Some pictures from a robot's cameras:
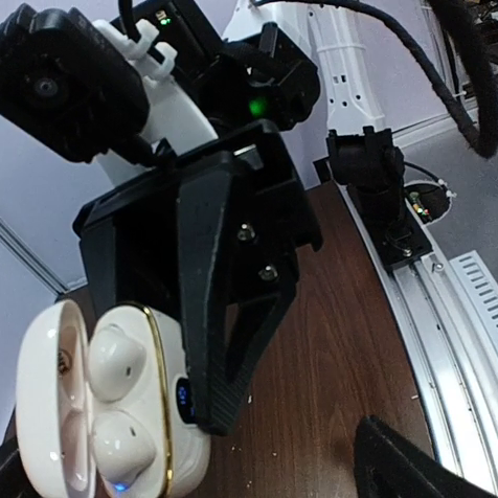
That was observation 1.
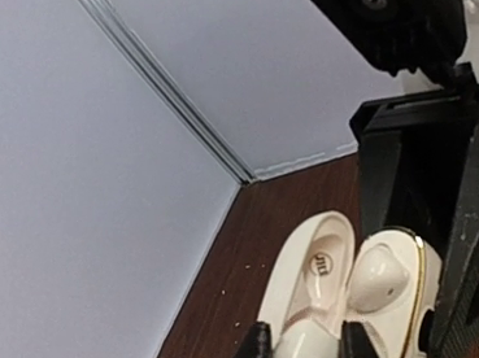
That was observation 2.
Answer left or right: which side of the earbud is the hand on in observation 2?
left
